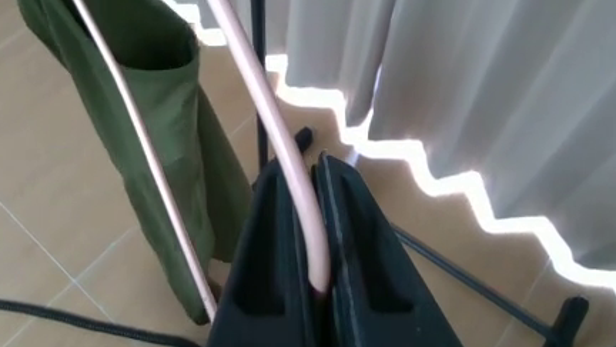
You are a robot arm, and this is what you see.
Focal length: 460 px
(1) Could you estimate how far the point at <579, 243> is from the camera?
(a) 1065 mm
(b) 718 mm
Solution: (a) 1065 mm
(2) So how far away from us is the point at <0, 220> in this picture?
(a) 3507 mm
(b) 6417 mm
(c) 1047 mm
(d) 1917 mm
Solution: (c) 1047 mm
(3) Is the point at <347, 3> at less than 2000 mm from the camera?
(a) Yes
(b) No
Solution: (a) Yes
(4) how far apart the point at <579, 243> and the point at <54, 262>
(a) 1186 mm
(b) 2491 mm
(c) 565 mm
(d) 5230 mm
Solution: (a) 1186 mm
